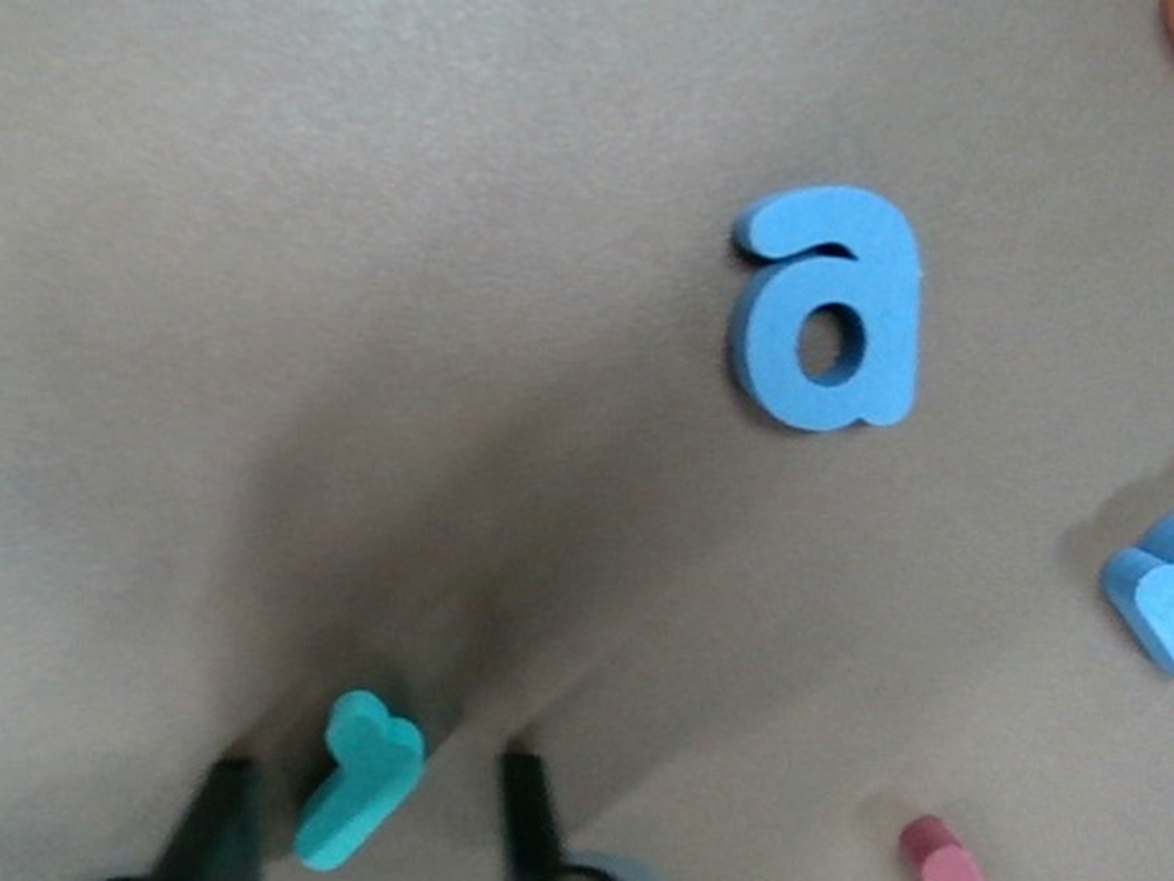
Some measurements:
I'm about to grab the blue letter seen at (826,309). How wide is it, in cm?
2.5
How far is the blue letter seen at (826,309) from where the picture was taken, in cm?
14.1
